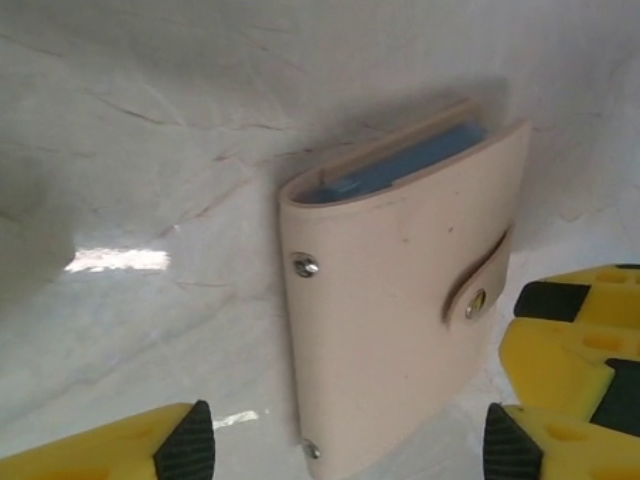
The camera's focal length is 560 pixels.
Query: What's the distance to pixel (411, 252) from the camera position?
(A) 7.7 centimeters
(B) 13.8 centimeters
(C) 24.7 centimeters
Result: B
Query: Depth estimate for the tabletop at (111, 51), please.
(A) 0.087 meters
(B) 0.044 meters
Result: A
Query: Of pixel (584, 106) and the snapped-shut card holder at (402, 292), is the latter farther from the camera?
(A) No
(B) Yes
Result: A
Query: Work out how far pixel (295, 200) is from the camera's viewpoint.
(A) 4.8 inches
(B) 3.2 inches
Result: A
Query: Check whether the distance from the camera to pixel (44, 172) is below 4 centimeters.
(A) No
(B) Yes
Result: A
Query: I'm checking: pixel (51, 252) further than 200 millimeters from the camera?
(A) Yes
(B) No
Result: B
